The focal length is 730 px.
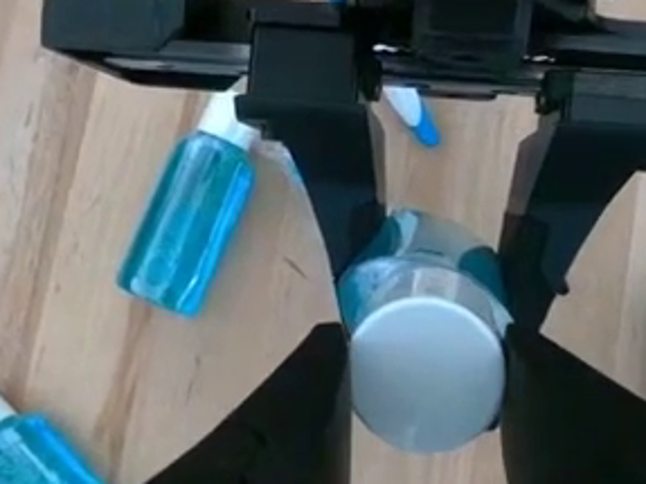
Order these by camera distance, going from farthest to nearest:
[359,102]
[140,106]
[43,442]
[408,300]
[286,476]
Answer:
[140,106] > [43,442] > [359,102] > [408,300] > [286,476]

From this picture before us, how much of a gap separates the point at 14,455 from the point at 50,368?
3.8 centimetres

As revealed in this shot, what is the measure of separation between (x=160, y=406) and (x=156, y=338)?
0.027 metres

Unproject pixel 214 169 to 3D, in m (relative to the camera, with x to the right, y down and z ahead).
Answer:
(-0.043, -0.029, 0.290)

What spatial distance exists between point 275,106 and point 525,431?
0.084 metres

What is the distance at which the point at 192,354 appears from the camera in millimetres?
299

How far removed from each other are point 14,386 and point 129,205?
8.8 cm

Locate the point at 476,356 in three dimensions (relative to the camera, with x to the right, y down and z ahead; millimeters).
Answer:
(20, 15, 94)

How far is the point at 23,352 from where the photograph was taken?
1.012 ft

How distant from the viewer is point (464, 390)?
95 mm

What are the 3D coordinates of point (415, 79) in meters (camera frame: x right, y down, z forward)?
(0.021, -0.037, 0.163)

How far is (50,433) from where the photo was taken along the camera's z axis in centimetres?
29.2

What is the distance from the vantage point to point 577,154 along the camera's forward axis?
0.464ft

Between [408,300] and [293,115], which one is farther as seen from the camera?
[293,115]

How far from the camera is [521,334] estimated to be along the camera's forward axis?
0.099 metres

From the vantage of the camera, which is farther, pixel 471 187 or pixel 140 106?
pixel 140 106

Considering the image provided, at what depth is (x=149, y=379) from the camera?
0.300 meters

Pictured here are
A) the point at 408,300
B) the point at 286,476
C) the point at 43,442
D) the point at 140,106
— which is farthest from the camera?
the point at 140,106

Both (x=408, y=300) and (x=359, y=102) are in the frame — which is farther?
(x=359, y=102)

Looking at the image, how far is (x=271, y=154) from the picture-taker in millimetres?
307

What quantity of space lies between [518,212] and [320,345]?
0.081m

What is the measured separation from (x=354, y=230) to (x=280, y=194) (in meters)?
0.148

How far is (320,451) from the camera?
6.7 centimetres
